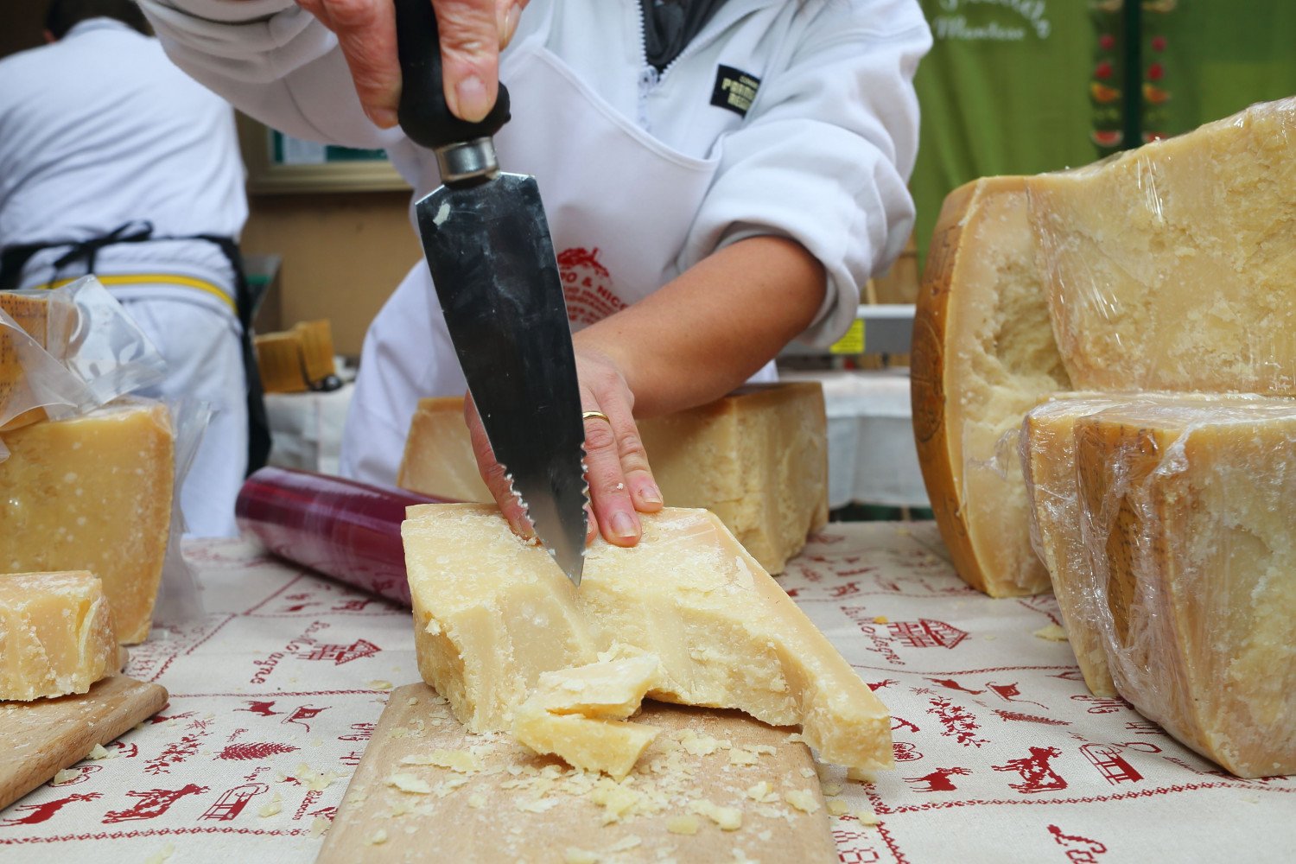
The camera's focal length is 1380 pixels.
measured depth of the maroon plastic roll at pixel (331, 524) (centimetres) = 82.3
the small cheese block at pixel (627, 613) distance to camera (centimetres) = 60.8
